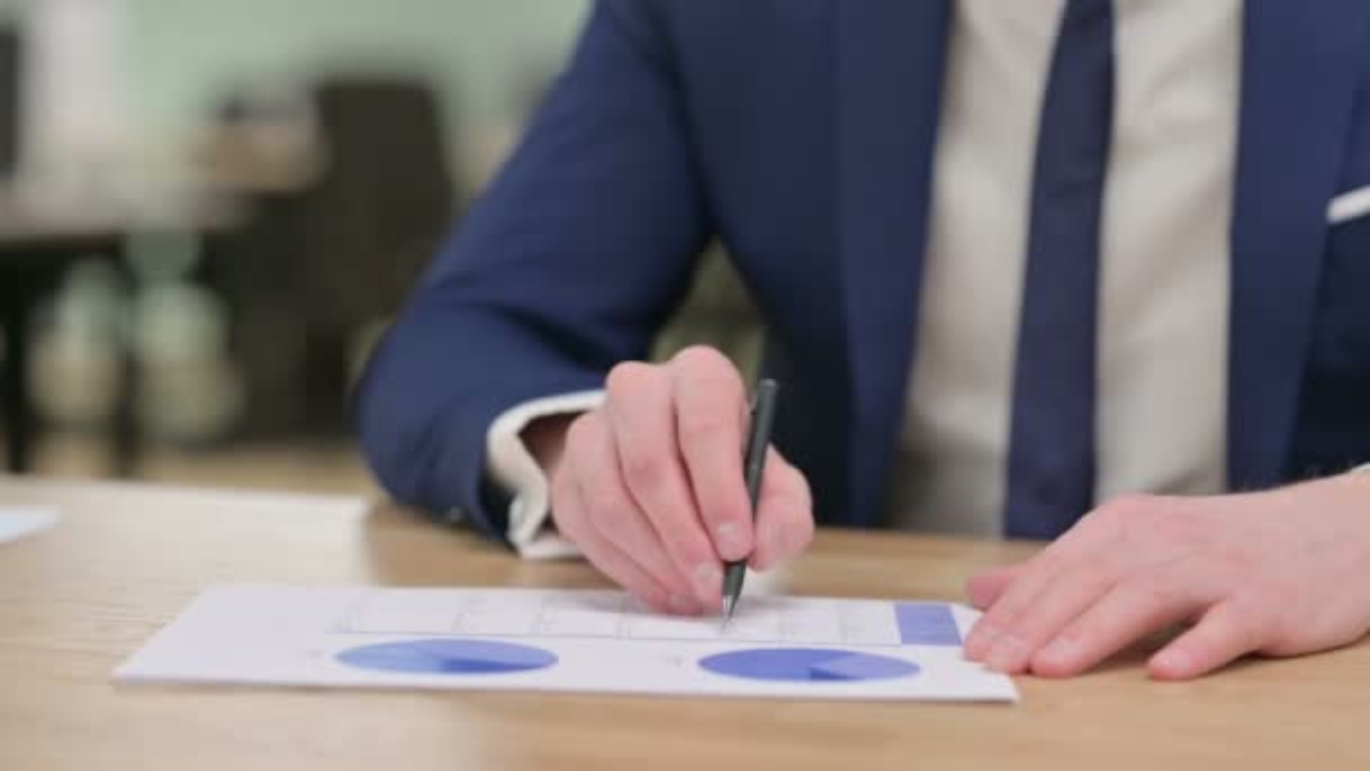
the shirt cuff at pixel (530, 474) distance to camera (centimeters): 117
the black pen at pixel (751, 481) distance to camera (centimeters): 102
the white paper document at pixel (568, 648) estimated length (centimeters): 28
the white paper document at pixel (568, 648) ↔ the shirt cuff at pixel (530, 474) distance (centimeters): 21
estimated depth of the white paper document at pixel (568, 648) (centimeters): 96
